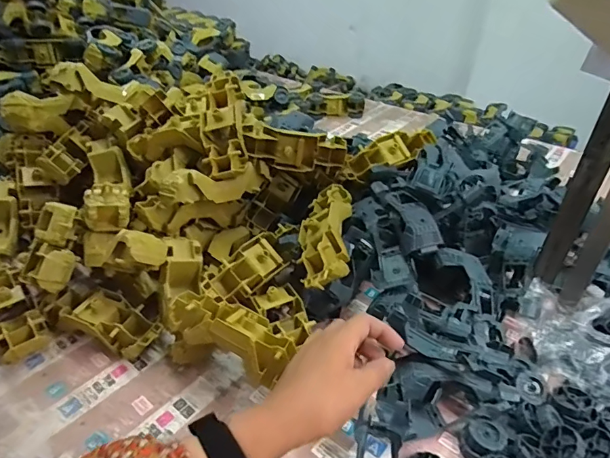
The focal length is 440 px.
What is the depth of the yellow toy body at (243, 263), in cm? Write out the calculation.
Opposite edges: (210, 296), (274, 248)
True size ≈ 10.4 cm
Apparent size = sqrt((274 - 210)^2 + (296 - 248)^2) = 80 px
Depth = focal length * true size / apparent size = 440 * 10.4 / 80 = 57.2 cm
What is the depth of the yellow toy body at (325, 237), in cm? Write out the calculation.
Opposite edges: (327, 187), (322, 289)
True size ≈ 14.1 cm
Apparent size = sqrt((327 - 322)^2 + (289 - 187)^2) = 102 px
Depth = focal length * true size / apparent size = 440 * 14.1 / 102 = 60.8 cm
